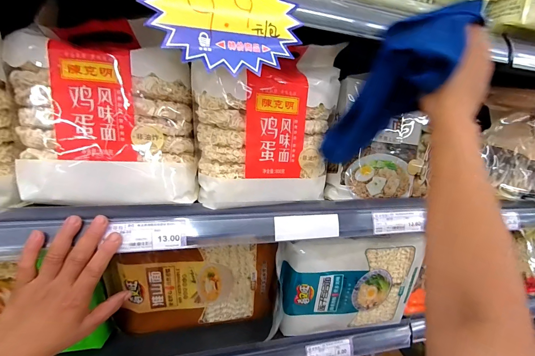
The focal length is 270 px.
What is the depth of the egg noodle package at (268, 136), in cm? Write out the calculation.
Edge pixels: (291, 47), (291, 202)
True size ≈ 21.8 cm
Size in pixels = 202 - 47 = 155 px
Distance from the camera = focal length · true size / size in pixels = 270 · 21.8 / 155 = 38.0 cm
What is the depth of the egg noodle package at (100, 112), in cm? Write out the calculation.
Edge pixels: (17, 112), (192, 112)
True size ≈ 21.1 cm
Size in pixels = 192 - 17 = 175 px
Distance from the camera = focal length · true size / size in pixels = 270 · 21.1 / 175 = 32.6 cm
